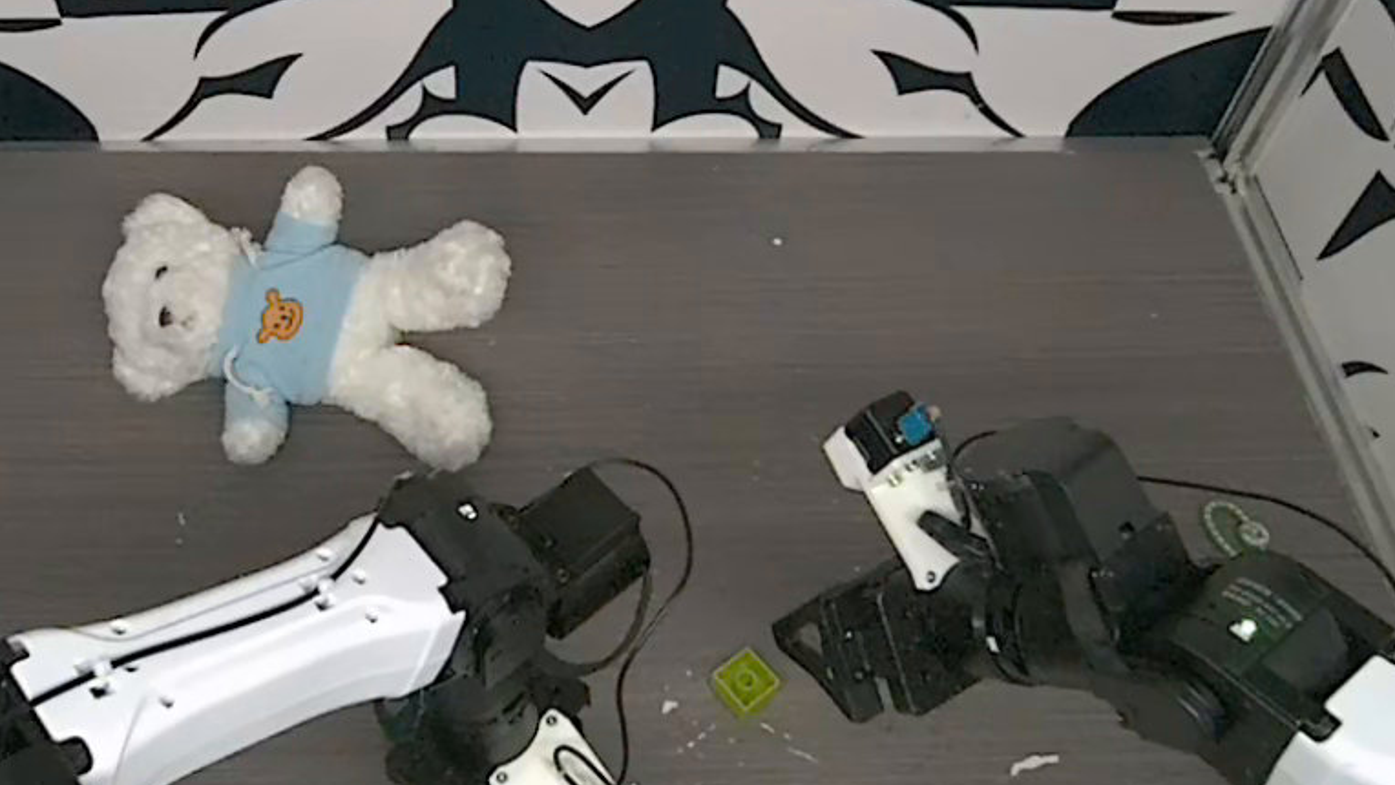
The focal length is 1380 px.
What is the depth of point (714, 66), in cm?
122.1
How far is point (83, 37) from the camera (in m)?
1.180
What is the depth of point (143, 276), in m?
1.019
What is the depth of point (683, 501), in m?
0.686
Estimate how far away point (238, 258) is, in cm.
102.8
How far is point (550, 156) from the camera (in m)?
1.245
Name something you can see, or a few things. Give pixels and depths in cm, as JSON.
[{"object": "lime square lego brick", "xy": [745, 681], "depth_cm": 90.2}, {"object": "white teddy bear blue shirt", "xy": [274, 320], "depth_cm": 101.0}, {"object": "green keychain with charm", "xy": [1229, 530], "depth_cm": 99.8}]
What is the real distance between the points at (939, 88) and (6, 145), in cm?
84.7
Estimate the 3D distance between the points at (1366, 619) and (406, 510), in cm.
38.3
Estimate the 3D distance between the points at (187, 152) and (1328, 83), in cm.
98.5
